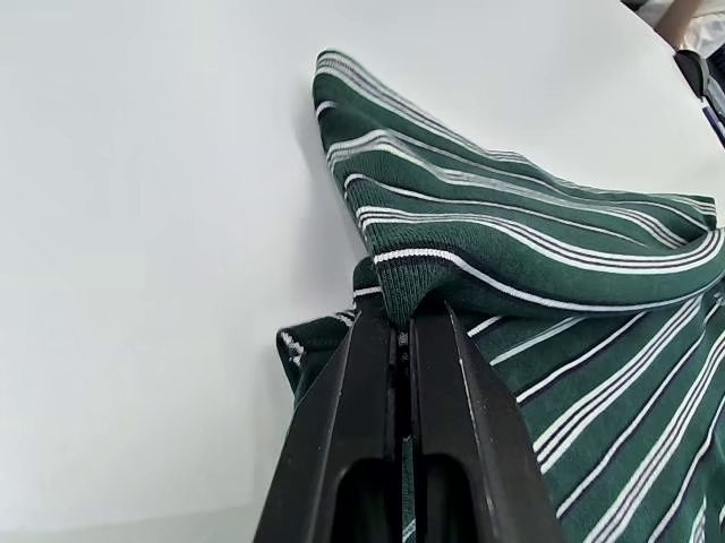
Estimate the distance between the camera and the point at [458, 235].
8.8 cm
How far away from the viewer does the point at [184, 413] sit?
9.7 cm
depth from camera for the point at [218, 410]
10.1 cm
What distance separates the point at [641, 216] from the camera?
22.0 cm
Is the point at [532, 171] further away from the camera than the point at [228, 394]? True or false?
True
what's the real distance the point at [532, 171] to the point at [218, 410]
20.0 cm
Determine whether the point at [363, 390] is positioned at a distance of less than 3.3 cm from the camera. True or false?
False
